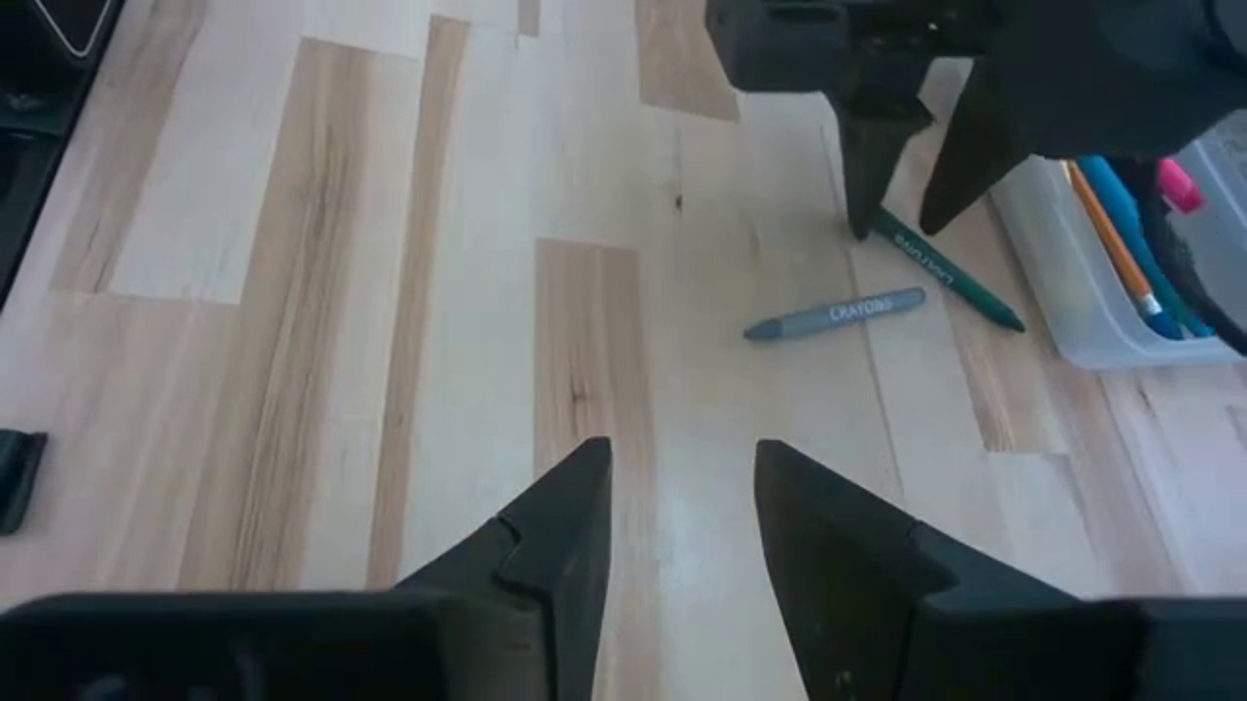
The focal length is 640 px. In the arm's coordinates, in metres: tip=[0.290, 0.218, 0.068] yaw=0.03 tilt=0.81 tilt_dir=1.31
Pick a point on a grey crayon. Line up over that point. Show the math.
Grey crayon: pixel (838, 314)
Going straight down, the gripper lands at: (575, 530)
Error right in the image: about 0.102 m
Error up in the image: about 0.087 m
Image right, in the arm's axes = (cos(yaw), sin(yaw)) = (cos(0.03), sin(0.03)) = (1.000, 0.030)
Image up, in the arm's axes = (-sin(yaw), cos(yaw)) = (-0.030, 1.000)
Move = error right * image right + error up * image up = 0.102 * (1.000, 0.030) + 0.087 * (-0.030, 1.000) = (0.099, 0.090) m
Goal = tip + move = (0.290, 0.218) + (0.099, 0.090) = (0.389, 0.308) m
Length of the move = sqrt(0.099^2 + 0.090^2) = 0.134 m
Lined up to begin with (within 0.02 m)? 0.134 >= 0.02, so no
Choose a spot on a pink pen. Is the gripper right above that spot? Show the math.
Pink pen: pixel (1179, 187)
Going straight down, the gripper lands at: (575, 530)
Error right in the image: about 0.288 m
Error up in the image: about 0.169 m
Image right, in the arm's axes = (cos(yaw), sin(yaw)) = (cos(0.03), sin(0.03)) = (1.000, 0.030)
Image up, in the arm's axes = (-sin(yaw), cos(yaw)) = (-0.030, 1.000)
Move = error right * image right + error up * image up = 0.288 * (1.000, 0.030) + 0.169 * (-0.030, 1.000) = (0.283, 0.178) m
Goal = tip + move = (0.290, 0.218) + (0.283, 0.178) = (0.573, 0.396) m
Length of the move = sqrt(0.283^2 + 0.178^2) = 0.334 m
Lined up (within 0.02 m)? 0.334 >= 0.02, so no
